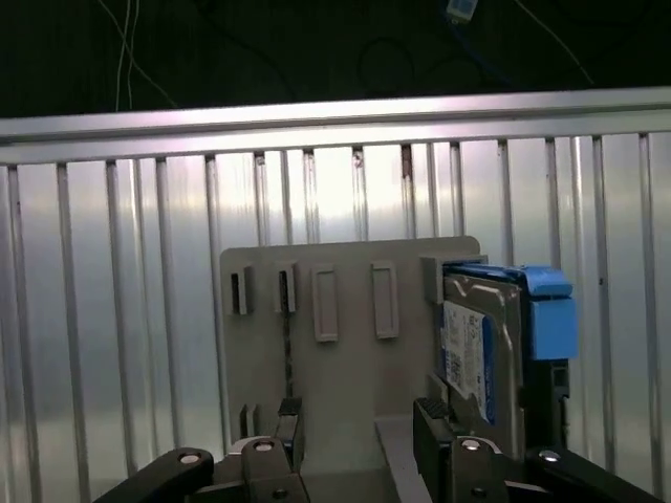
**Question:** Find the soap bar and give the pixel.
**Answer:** The camera can't see the soap bar from here.

